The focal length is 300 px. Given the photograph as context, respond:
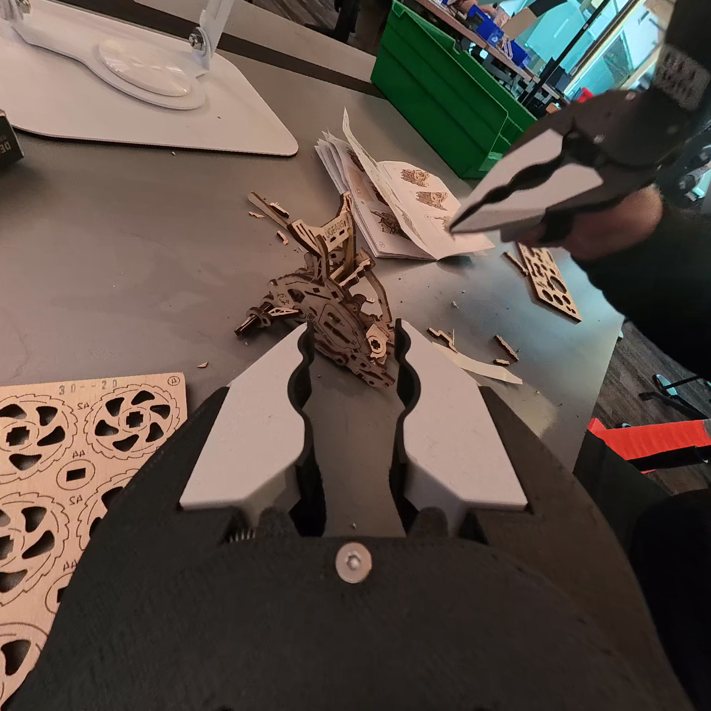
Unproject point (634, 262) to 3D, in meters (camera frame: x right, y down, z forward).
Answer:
(0.262, -0.087, 0.280)

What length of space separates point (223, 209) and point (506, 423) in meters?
0.233

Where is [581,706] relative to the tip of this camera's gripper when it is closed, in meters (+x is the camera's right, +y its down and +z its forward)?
(0.027, 0.058, -0.115)

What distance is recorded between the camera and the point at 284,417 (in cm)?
8.2

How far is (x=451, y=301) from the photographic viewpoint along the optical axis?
0.301 m

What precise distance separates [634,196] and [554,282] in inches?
9.55

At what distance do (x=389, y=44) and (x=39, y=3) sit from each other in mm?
479

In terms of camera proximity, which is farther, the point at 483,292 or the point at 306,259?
the point at 483,292

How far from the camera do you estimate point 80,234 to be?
0.532 feet

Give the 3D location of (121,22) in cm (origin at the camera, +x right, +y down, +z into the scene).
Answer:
(-22.0, -31.3, 28.0)

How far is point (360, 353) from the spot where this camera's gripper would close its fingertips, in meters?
0.032

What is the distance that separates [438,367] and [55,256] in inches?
7.65

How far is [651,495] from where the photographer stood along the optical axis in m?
0.297

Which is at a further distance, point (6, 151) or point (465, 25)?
point (465, 25)

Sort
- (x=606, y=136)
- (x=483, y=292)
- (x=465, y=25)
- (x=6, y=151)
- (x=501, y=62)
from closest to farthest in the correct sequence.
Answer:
(x=6, y=151) → (x=606, y=136) → (x=483, y=292) → (x=465, y=25) → (x=501, y=62)

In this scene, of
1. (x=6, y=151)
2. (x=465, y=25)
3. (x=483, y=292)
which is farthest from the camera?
(x=465, y=25)

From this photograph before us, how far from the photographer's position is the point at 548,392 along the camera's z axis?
11.76 inches

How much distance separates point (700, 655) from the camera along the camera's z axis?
0.557 feet

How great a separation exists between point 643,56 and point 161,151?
7635 mm

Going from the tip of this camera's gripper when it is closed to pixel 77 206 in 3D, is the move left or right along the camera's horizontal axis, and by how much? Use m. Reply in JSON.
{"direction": "left", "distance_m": 0.158}

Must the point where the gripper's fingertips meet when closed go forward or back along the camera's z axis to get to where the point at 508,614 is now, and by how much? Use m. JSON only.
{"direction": "back", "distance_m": 0.108}

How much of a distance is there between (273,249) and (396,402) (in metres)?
0.144

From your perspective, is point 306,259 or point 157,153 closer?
point 306,259

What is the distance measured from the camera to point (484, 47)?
8.044 feet

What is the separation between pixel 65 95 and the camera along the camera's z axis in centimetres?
20.0

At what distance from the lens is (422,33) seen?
0.463 meters

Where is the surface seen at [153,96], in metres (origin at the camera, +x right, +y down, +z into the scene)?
(-0.159, -0.204, 0.235)
